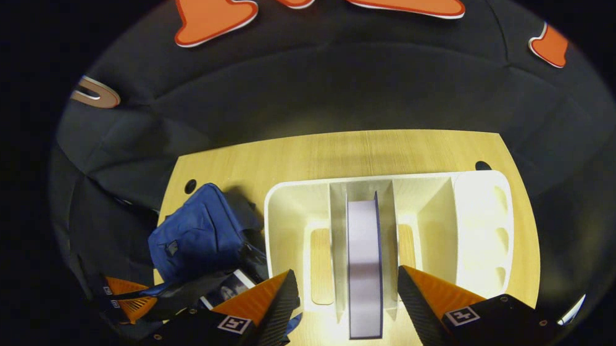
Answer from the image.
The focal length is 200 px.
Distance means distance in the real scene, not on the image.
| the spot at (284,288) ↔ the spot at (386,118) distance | 42.6 cm |
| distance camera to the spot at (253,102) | 34.7 cm |
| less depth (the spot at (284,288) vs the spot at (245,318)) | the spot at (245,318) |
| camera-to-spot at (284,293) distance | 10.7 cm |
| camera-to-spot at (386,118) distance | 41.4 cm |
